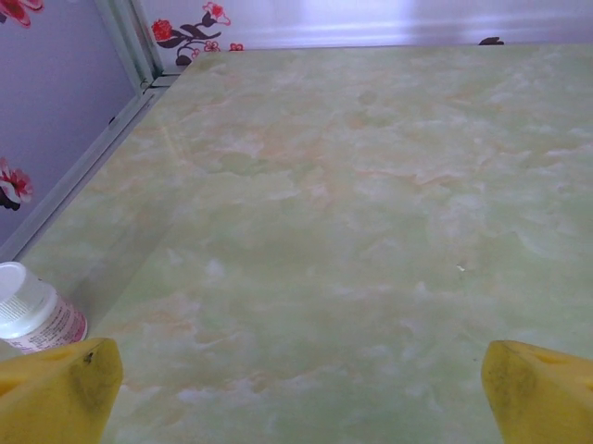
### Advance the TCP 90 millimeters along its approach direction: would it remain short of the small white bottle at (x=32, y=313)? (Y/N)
N

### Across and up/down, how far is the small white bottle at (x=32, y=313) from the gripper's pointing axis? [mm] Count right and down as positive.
(-121, 43)

